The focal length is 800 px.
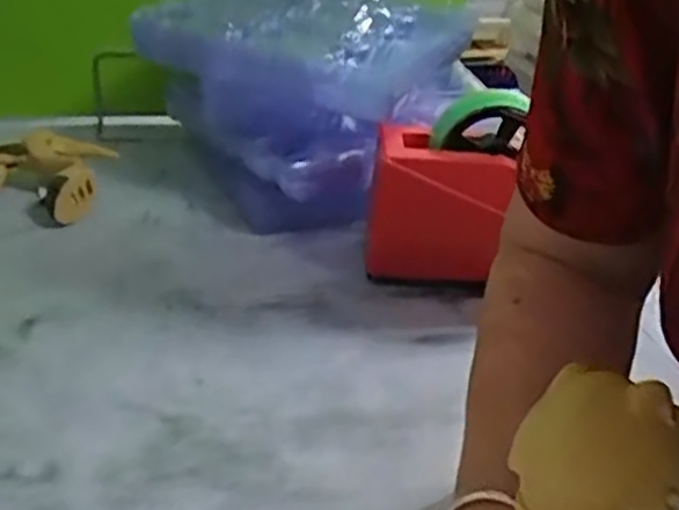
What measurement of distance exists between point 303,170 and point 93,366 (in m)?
0.212

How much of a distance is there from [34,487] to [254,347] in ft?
0.527

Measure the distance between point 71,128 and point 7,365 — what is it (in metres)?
0.358

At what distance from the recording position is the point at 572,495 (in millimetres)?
215

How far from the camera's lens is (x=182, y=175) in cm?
68.1

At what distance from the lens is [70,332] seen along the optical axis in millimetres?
501

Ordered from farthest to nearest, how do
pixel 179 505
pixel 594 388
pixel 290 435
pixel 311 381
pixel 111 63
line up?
pixel 111 63 → pixel 311 381 → pixel 290 435 → pixel 179 505 → pixel 594 388

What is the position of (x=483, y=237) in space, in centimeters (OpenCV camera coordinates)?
(10.3, -1.3, 57.4)

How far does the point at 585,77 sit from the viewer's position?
11.83 inches

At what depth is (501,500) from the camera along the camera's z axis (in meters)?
0.306

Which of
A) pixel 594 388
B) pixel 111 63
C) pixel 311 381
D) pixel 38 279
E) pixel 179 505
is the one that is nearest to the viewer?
pixel 594 388

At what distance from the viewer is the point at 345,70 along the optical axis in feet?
1.915

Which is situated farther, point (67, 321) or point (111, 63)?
point (111, 63)

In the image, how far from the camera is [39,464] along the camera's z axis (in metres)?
0.406

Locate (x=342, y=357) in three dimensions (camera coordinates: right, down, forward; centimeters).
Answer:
(0.2, 6.5, 50.4)

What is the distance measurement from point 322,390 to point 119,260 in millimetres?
201

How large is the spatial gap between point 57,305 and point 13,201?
16.3 cm

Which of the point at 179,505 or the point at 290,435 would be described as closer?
the point at 179,505

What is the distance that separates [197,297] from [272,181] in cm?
10.5

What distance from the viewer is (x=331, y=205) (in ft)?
1.982

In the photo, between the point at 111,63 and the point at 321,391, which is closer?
the point at 321,391

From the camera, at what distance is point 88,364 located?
47.6 centimetres

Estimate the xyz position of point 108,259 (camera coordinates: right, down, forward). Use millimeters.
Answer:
(-169, 3, 581)
